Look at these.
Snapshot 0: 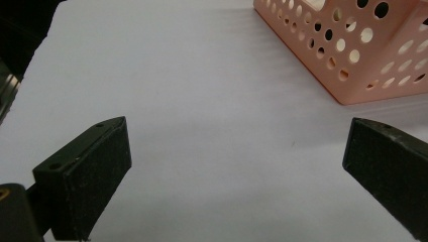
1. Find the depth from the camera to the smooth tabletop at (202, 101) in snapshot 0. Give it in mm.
about 167 millimetres
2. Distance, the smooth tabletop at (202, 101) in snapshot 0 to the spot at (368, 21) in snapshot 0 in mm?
about 121 millimetres
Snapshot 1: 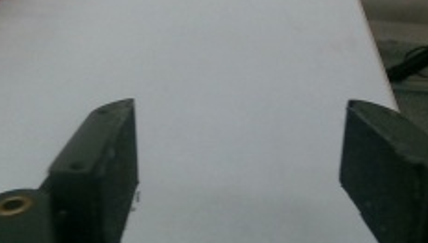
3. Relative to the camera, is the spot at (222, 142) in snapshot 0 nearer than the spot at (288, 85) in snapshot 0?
yep
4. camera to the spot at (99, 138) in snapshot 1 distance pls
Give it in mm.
about 80 millimetres
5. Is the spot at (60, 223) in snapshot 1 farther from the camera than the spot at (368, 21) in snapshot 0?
nope
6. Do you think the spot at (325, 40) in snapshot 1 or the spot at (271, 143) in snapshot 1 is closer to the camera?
the spot at (271, 143) in snapshot 1
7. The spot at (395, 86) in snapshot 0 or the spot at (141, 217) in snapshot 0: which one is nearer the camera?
the spot at (141, 217) in snapshot 0
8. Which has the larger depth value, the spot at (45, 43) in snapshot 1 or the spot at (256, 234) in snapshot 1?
the spot at (45, 43) in snapshot 1
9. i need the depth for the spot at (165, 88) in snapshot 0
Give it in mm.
about 173 millimetres
